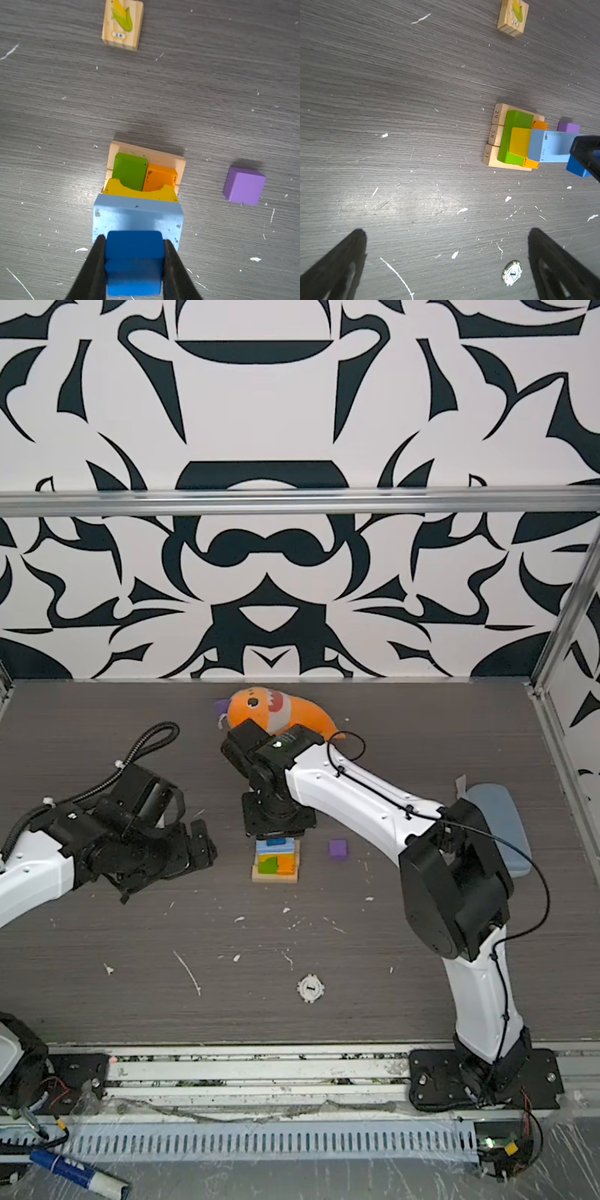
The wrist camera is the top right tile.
From the current fingertip position, the wood block tower near <514, 137> is reached by moving 8 centimetres to the right, 1 centimetre up and 11 centimetres forward.
